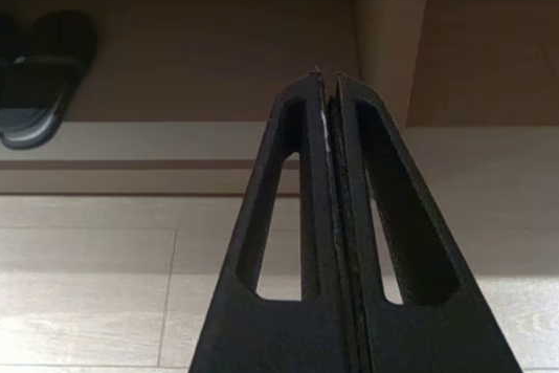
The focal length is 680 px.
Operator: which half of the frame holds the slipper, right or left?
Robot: Left
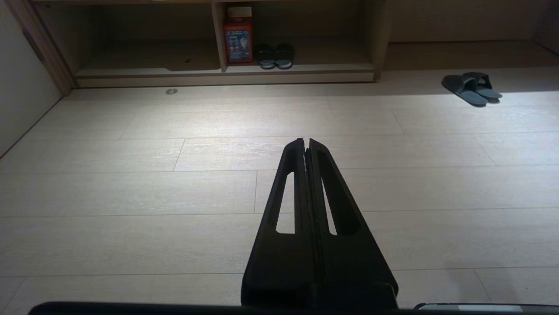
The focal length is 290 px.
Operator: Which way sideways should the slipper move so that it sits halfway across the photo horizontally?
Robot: Left
